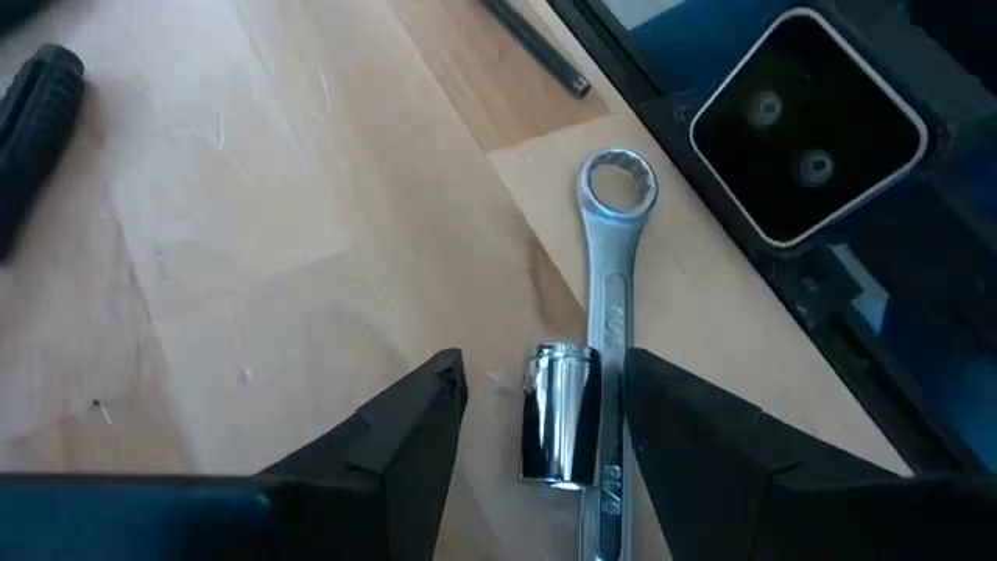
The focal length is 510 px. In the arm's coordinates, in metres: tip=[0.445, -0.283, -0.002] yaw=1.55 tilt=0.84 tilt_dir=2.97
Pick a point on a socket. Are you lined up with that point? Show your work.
Socket: pixel (563, 413)
Going straight down, the gripper lands at: (548, 372)
Offset right in the image ~ 0.001 m
Offset up in the image ~ -0.011 m
Image right, in the arm's axes = (cos(yaw), sin(yaw)) = (cos(1.55), sin(1.55)) = (0.021, 1.000)
Image up, in the arm's axes = (-sin(yaw), cos(yaw)) = (-1.000, 0.021)
Move = offset right * image right + offset up * image up = 0.001 * (0.021, 1.000) + (-0.011) * (-1.000, 0.021) = (0.011, 0.001) m
Target = tip + move = (0.445, -0.283) + (0.011, 0.001) = (0.456, -0.282) m
Distance to move = sqrt(0.011**2 + 0.001**2) = 0.011 m
Lined up (within 0.02 m)? 0.011 < 0.02, so yes
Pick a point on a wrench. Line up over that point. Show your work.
Wrench: pixel (609, 281)
Going straight down, the gripper lands at: (548, 372)
Offset right in the image ~ 0.017 m
Offset up in the image ~ 0.024 m
Image right, in the arm's axes = (cos(yaw), sin(yaw)) = (cos(1.55), sin(1.55)) = (0.021, 1.000)
Image up, in the arm's axes = (-sin(yaw), cos(yaw)) = (-1.000, 0.021)
Move = offset right * image right + offset up * image up = 0.017 * (0.021, 1.000) + 0.024 * (-1.000, 0.021) = (-0.024, 0.018) m
Target = tip + move = (0.445, -0.283) + (-0.024, 0.018) = (0.421, -0.265) m
Distance to move = sqrt((-0.024)**2 + 0.018**2) = 0.030 m
Lined up to begin with (within 0.02 m)? 0.030 >= 0.02, so no
